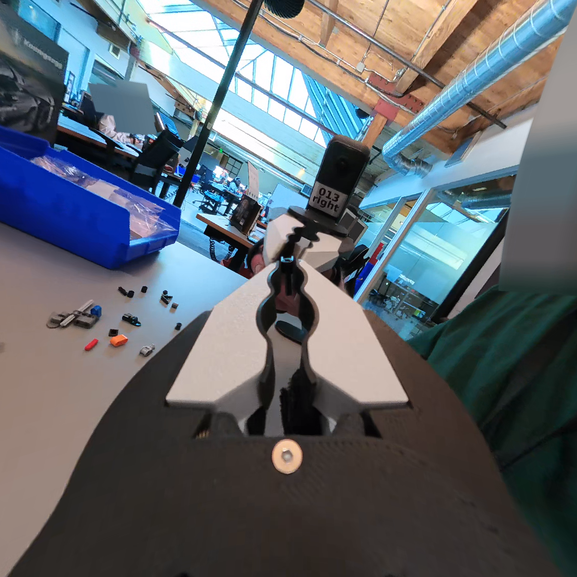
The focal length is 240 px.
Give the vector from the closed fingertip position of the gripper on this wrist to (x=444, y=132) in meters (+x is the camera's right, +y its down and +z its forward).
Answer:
(2.342, -2.322, 3.481)

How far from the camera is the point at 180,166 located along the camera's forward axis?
3462 millimetres

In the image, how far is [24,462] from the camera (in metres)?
0.15

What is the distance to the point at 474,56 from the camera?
2.74 metres

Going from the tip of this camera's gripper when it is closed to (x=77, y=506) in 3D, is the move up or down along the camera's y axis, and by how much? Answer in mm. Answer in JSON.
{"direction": "down", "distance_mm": 57}

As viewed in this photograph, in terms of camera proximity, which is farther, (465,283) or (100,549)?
(465,283)

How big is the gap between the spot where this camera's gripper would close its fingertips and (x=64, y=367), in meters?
0.22

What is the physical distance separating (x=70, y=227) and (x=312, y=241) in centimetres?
36.8

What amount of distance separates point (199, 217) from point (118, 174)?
3.570 feet

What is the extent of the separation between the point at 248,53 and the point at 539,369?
22.645 ft

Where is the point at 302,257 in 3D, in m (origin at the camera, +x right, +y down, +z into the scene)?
(0.010, -0.021, 0.168)

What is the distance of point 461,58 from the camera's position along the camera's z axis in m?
2.84

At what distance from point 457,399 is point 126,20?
798.0 cm

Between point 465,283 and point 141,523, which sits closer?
point 141,523

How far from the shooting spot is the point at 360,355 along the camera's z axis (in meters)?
0.08

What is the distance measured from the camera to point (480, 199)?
11.608 ft

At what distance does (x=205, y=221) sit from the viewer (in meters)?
1.65

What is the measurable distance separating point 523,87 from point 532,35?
1.74 metres

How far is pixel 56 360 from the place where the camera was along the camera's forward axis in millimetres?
211

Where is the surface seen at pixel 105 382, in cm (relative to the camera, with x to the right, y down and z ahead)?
(-16.3, 8.3, 21.5)

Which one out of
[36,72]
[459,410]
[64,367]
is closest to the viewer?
[459,410]

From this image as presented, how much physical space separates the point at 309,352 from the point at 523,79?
4234 millimetres

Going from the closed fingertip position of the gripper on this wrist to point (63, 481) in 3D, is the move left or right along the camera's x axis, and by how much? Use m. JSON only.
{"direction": "left", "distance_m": 0.137}

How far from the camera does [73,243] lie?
35.7 centimetres

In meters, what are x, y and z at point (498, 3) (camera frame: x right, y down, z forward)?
(1.894, -2.576, 2.187)

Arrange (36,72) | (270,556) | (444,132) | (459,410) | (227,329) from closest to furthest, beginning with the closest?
(270,556), (459,410), (227,329), (36,72), (444,132)

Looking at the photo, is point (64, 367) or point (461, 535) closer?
point (461, 535)
